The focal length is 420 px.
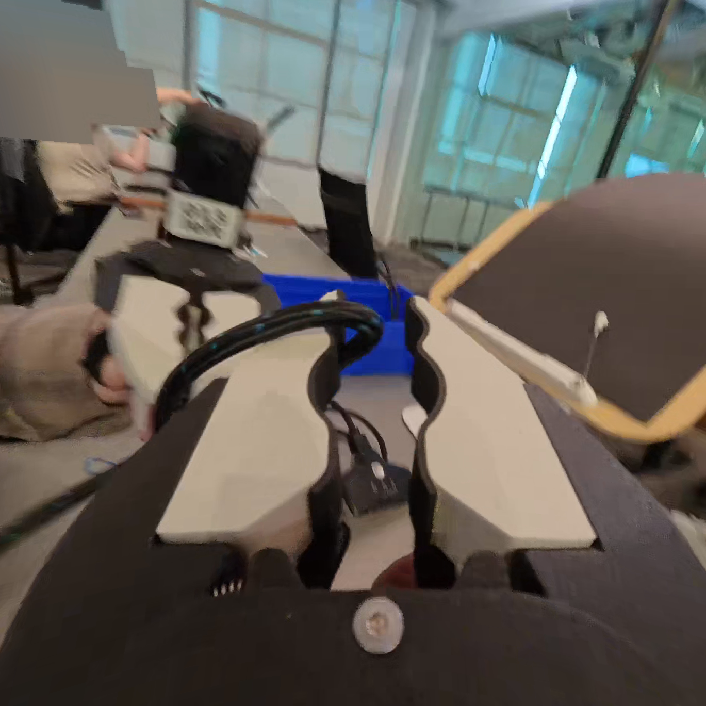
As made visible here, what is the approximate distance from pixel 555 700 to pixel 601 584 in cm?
1.9

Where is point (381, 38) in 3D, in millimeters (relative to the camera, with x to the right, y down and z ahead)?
(371, -3770, 4823)

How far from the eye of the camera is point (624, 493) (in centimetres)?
6.8

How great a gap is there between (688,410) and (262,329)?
369 millimetres

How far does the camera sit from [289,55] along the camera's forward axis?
464.3 cm

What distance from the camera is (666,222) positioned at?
0.453m

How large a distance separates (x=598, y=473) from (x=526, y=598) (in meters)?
0.031

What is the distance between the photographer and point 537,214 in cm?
55.8

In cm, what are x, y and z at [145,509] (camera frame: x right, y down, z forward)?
(-3.3, 2.5, 7.0)

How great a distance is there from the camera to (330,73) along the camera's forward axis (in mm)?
4843

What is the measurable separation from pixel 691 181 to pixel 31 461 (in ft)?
2.734

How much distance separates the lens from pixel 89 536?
2.60 inches

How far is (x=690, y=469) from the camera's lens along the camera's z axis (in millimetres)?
1892

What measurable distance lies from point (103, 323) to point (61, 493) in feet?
0.604

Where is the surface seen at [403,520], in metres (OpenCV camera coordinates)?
(0.054, 0.169, 0.427)

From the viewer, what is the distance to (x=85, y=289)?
3.049 ft

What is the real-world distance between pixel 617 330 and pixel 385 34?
5.828 metres

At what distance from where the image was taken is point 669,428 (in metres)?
0.323
